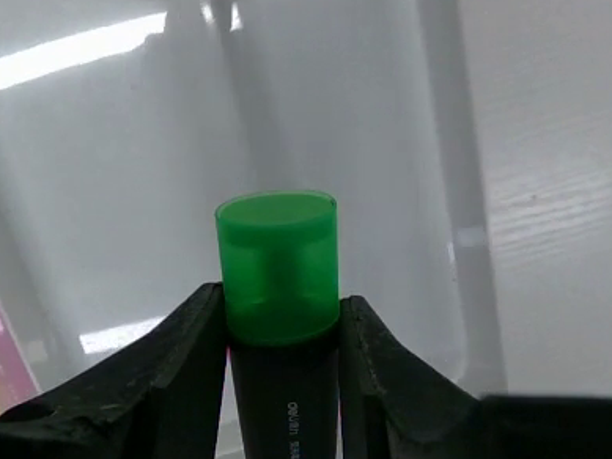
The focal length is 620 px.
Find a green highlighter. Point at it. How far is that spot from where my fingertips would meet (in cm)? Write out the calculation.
Where the fingertips would meet: at (281, 302), depth ≈ 14.9 cm
Green highlighter: at (277, 235), depth ≈ 12.2 cm
Forward = object depth − fingertip depth = 12.2 − 14.9 = -2.7 cm
Right of the fingertips ≈ 0.0 cm
Down from the fingertips ≈ -1.6 cm
Distance = √(forward² + right² + down²) = √((-2.7)² + 0.0² + (-1.6)²) = 3.1 cm
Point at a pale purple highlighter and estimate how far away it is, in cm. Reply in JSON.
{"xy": [8, 381], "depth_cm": 25.6}
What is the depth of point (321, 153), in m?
0.257
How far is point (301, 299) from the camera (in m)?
0.129
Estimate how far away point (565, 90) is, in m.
0.269
